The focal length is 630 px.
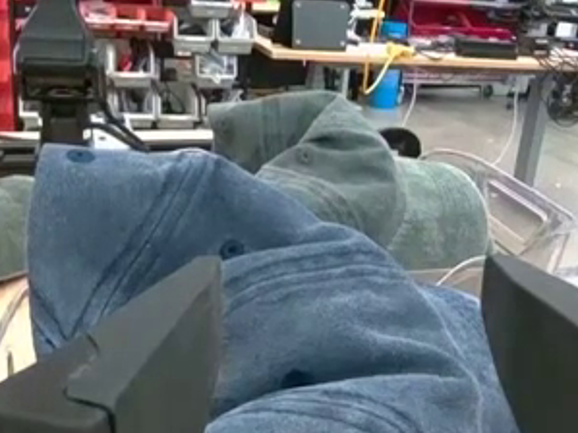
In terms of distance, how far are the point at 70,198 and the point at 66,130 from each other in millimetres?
513

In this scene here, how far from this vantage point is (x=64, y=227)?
0.699ft

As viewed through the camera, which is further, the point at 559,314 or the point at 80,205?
the point at 80,205

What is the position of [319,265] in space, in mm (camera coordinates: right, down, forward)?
(10, 16, 207)

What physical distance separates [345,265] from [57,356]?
0.472 feet

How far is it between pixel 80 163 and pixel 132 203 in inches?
0.94

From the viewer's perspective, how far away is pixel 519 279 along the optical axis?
0.305 ft

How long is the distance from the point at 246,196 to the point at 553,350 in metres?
0.15

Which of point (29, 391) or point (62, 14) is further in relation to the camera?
point (62, 14)

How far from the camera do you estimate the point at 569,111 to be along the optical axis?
460.5cm

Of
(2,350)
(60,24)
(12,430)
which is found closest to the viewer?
(12,430)

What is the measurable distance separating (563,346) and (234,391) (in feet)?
0.40

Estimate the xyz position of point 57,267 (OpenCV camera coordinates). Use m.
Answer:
(-0.078, 0.017, 0.212)

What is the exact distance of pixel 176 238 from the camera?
217 millimetres

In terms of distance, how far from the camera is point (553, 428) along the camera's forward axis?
0.08m

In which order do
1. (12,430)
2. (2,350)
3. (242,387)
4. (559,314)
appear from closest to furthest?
(12,430) < (559,314) < (242,387) < (2,350)

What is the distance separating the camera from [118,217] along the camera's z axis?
216mm

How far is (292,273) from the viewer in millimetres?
205

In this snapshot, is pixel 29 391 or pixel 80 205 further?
pixel 80 205

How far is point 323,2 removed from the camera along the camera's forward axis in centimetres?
246.6

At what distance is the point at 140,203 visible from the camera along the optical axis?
0.22 meters

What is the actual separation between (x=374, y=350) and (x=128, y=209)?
0.315 ft

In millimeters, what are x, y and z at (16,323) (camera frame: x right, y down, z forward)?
(-189, 74, 439)
